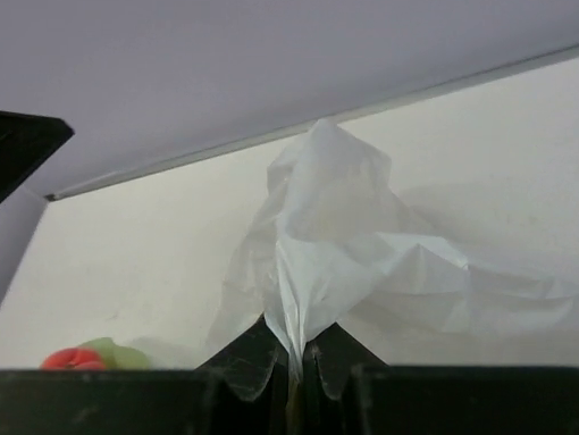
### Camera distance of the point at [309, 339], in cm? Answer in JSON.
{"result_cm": 9.8}

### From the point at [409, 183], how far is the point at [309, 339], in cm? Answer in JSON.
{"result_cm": 48.7}

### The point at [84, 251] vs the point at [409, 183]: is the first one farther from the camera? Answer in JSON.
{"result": true}

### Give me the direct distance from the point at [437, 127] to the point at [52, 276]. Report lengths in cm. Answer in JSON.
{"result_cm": 66.3}

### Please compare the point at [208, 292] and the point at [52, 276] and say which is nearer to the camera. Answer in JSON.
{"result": "point at [208, 292]"}

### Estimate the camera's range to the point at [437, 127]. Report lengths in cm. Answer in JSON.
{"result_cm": 58.9}

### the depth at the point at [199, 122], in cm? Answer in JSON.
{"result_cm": 75.3}

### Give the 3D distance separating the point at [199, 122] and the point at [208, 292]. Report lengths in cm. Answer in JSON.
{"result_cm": 30.7}

